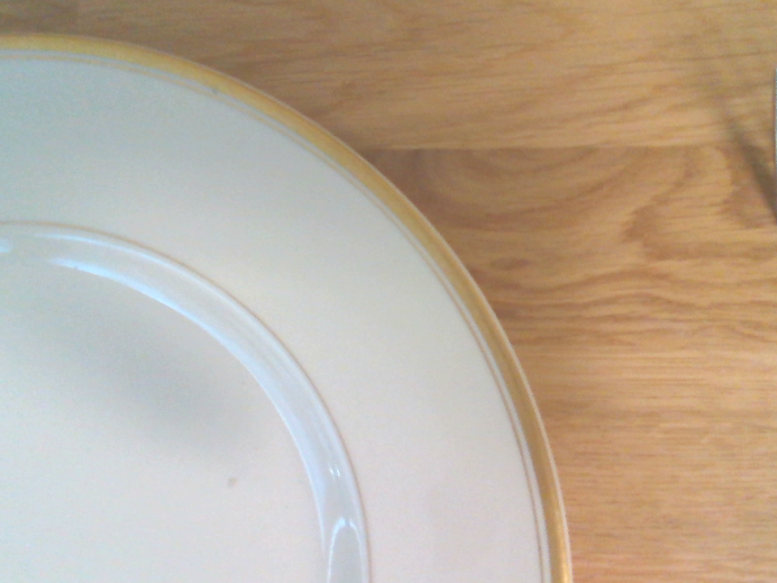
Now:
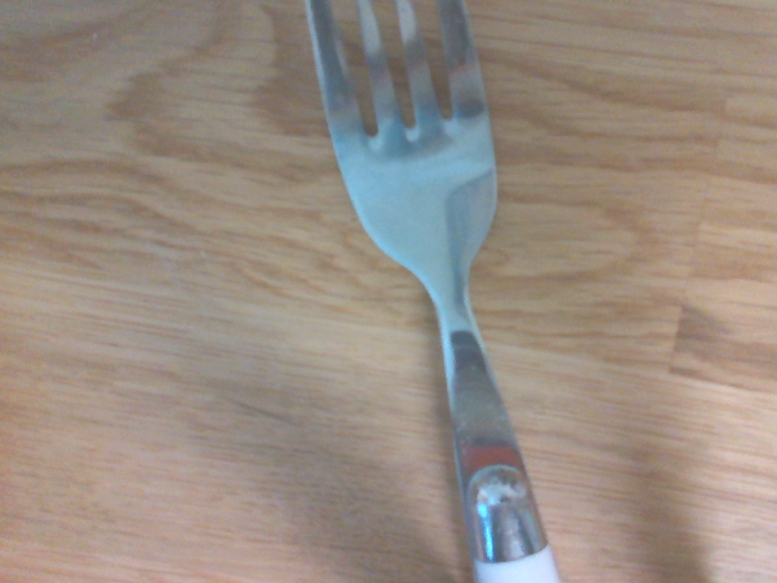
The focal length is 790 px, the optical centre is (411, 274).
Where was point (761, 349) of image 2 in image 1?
out of view
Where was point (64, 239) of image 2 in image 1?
[606, 329]
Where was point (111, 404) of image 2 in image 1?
[661, 441]
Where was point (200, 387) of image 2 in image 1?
[722, 418]
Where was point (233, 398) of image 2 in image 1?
[747, 422]
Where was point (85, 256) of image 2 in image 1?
[623, 338]
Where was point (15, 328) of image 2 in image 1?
[583, 397]
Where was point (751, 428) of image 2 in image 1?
out of view
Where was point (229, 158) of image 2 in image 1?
[711, 252]
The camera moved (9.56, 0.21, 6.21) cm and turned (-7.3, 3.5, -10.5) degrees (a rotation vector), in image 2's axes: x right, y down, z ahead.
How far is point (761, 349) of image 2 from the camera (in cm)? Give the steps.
In image 1: out of view, so can't triangulate
Estimated depth: about 14.1 cm
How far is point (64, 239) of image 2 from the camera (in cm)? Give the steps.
In image 1: (606, 329)
Lens distortion: small
Without the rotation = (606, 329) rotated by (7.3, -3.5, 10.5) degrees = (551, 258)
Disparity in x = 551 - 64 = 487 px
Pixels from centre = 551 - 411 = 140 px
Depth = (focal length * move right - pixels from centre * move ahead) / disparity = (790 * 9.56 - 140 * 6.21) / 487 = (7552.4 - 869.4) / 487 = 6683 / 487 = 13.7 cm
